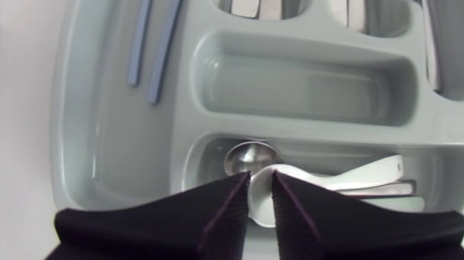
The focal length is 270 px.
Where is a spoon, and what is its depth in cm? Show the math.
Pixel: (252, 159)
Edges: (224, 167), (272, 148)
Size in pixels = sqrt((272 - 224)^2 + (167 - 148)^2) = 52 px
Real size: about 2.8 cm
Depth = focal length * real size / size in pixels = 270 * 2.8 / 52 = 14.5 cm
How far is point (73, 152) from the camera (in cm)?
13.2
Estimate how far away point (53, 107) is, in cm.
12.3
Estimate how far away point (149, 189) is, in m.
0.158
